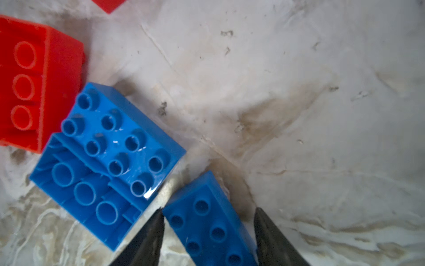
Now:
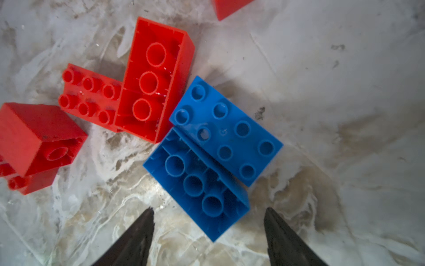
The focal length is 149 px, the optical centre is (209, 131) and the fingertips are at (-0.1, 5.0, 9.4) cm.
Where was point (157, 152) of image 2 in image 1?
[47, 162]
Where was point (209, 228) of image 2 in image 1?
[109, 237]
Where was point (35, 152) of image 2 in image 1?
out of view
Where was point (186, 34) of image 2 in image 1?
[53, 30]
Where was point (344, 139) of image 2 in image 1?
[245, 126]
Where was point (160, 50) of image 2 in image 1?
[29, 49]
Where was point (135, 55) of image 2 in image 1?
[4, 58]
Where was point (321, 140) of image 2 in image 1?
[224, 130]
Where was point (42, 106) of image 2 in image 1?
out of view
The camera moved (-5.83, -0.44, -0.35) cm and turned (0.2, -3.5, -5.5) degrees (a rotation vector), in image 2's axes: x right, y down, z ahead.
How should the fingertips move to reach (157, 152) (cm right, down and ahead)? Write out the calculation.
In image 1: (47, 162)
Lens distortion: small
Without the rotation = (47, 162) rotated by (-0.2, 3.5, 5.5) degrees = (64, 146)
Disparity in x = 64 - 157 = -93 px
Pixels from centre = 64 - 209 = -145 px
Depth = (focal length · move right - pixels from centre · move ahead) / disparity = (149 · (-5.83) - (-145) · (-0.35)) / (-93) = (-868.67 - 50.75) / (-93) = -919.42 / (-93) = 9.9 cm
Right of the camera = (x - centre x) · depth / focal length = (157 - 209) · 9.9 / 149 = -3.5 cm
Down from the camera = (y - centre y) · depth / focal length = (152 - 131) · 9.9 / 149 = 1.4 cm
From the fingertips = (right, down, depth) - fingertips = (-3.5, 1.4, 9.9) - (-0.1, 5.0, 9.4) = (-3.4, -3.6, 0.5) cm
Would closing now pinch that exact spot? no
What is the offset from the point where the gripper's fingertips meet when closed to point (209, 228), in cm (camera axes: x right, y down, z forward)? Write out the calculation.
In image 1: (109, 237)
Lens distortion: small
Without the rotation = (109, 237) rotated by (-0.2, 3.5, 5.5) degrees = (112, 224)
Disparity in x = 112 - 209 = -97 px
Pixels from centre = 112 - 209 = -97 px
Depth = (focal length · move right - pixels from centre · move ahead) / disparity = (149 · (-5.83) - (-97) · (-0.35)) / (-97) = (-868.67 - 33.95) / (-97) = -902.62 / (-97) = 9.3 cm
Right of the camera ≈ 0.0 cm
Down from the camera ≈ 5.6 cm
From the fingertips = (right, down, depth) - fingertips = (0.0, 5.6, 9.3) - (-0.1, 5.0, 9.4) = (0.1, 0.6, -0.1) cm
Would closing now pinch that exact spot? yes
